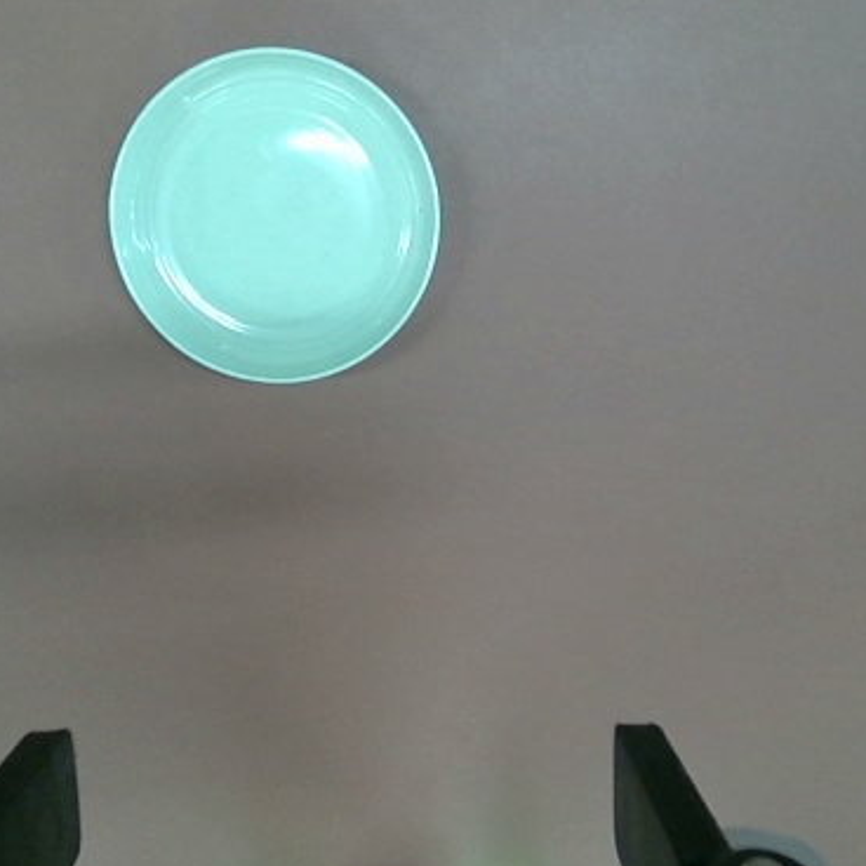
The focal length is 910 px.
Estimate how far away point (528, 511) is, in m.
0.623
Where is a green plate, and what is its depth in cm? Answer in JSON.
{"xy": [271, 205], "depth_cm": 56.7}
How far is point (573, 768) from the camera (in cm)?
67.4
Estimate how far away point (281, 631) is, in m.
0.642
